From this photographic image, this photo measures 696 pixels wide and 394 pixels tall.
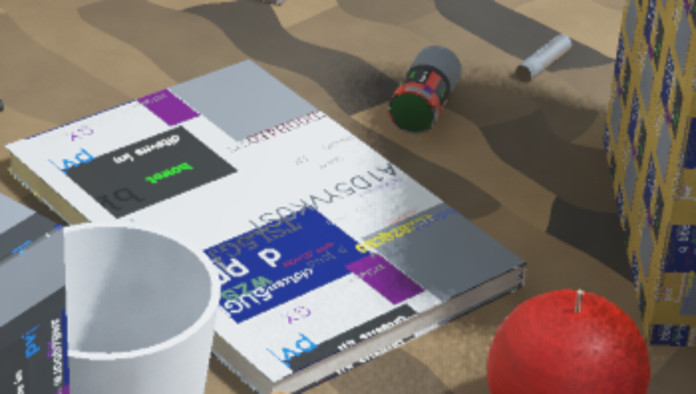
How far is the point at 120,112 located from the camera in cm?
102.3

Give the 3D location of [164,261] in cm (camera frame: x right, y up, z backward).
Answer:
(-7.2, -2.5, -78.9)

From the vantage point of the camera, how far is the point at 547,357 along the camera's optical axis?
32.14 inches

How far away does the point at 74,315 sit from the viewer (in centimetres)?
80.1

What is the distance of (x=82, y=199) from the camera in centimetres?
95.9

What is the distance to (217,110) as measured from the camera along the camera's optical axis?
1029mm

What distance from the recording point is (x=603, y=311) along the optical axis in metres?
0.832

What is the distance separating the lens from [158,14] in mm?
1133

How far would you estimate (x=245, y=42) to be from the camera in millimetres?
1114

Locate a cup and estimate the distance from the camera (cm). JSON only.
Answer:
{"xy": [136, 391], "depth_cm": 73.6}
